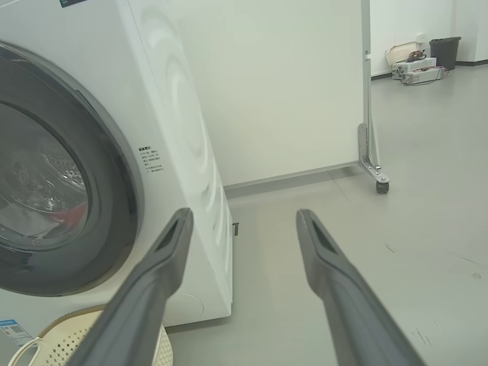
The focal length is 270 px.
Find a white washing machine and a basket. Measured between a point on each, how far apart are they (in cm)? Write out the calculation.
White washing machine: pixel (51, 153), depth: about 45.2 cm
Basket: pixel (398, 53), depth: about 246.5 cm
Offset in the image plane: about 236.1 cm
Depth offset = 246.5 - 45.2 = 201.3 cm
Total distance = sqrt(offset in the image plane^2 + depth offset^2) = sqrt(236.1^2 + 201.3^2) = 310.3 cm
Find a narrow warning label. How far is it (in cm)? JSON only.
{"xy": [12, 329], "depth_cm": 62.7}
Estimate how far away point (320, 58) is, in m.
0.888
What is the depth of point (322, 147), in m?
1.012
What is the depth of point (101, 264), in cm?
48.4
